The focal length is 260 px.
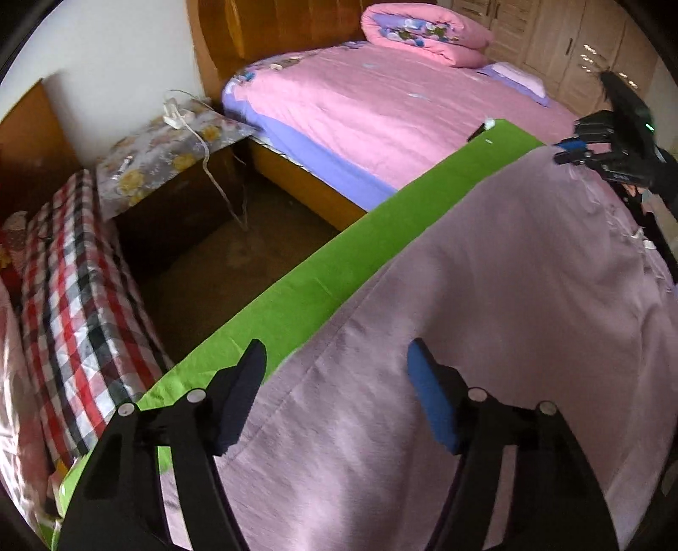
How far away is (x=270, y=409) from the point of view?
0.390ft

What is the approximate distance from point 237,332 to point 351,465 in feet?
0.345

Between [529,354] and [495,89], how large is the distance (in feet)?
3.671

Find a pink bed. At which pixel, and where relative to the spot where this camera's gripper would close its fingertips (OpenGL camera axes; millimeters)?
[381, 106], offset (106, 432, -370)

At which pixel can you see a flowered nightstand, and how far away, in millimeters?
[169, 148], 596 millimeters

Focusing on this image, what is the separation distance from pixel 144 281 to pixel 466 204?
1020 millimetres

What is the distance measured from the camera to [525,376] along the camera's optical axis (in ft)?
0.410

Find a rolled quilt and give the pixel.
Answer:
(423, 33)

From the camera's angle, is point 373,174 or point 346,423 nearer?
point 346,423

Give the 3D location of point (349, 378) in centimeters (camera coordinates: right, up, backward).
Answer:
(0.7, -5.0, -12.4)

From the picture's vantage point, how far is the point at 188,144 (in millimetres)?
624

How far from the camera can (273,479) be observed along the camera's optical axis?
96 mm

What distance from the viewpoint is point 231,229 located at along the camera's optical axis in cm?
94.3

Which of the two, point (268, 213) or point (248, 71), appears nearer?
point (248, 71)

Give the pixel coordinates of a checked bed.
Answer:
(71, 305)

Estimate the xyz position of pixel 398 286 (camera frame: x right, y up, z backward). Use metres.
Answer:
(0.037, -0.005, -0.153)

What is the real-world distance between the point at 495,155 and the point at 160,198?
864mm

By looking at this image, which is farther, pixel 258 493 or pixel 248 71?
pixel 248 71

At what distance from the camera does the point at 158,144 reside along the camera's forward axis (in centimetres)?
61.0

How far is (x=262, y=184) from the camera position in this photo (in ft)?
3.450

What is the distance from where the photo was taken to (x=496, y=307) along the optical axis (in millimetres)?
147
